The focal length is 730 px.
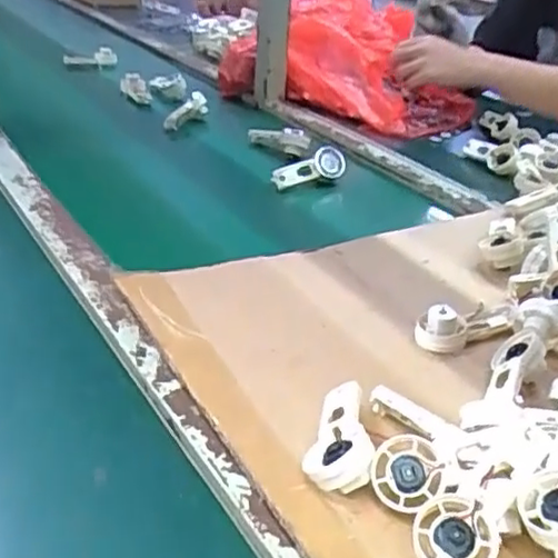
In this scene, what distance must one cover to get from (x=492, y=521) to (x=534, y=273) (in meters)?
0.31

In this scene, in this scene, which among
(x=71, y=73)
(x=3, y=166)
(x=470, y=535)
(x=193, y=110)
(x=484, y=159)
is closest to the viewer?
(x=470, y=535)

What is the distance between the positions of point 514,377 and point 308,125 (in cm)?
70.3

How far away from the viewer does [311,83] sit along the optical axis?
3.851 ft

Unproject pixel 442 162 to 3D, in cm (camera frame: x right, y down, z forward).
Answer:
(23.3, -16.5, 102.3)

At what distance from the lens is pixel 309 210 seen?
0.91m

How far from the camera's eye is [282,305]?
1.925 ft

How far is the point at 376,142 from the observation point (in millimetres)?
1036

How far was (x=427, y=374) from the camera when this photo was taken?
54.4 cm

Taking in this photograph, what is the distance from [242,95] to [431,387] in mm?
781

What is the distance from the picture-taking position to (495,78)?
3.684ft

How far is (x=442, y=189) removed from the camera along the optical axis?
0.86m

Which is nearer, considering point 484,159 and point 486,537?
point 486,537

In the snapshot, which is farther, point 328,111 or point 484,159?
point 328,111

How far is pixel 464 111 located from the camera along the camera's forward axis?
1.18 m

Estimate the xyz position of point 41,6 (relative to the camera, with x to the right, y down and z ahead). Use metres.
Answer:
(-0.627, -0.722, 1.937)

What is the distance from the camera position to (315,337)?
1.798ft

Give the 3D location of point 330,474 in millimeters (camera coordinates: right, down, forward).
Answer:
(28, 104, 386)

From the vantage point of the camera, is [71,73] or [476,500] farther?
[71,73]

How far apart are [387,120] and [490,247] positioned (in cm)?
44.2

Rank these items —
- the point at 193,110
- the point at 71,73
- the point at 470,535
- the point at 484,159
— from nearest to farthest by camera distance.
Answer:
the point at 470,535, the point at 484,159, the point at 193,110, the point at 71,73

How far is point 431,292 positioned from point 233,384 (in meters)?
0.19

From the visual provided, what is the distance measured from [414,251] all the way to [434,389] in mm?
200
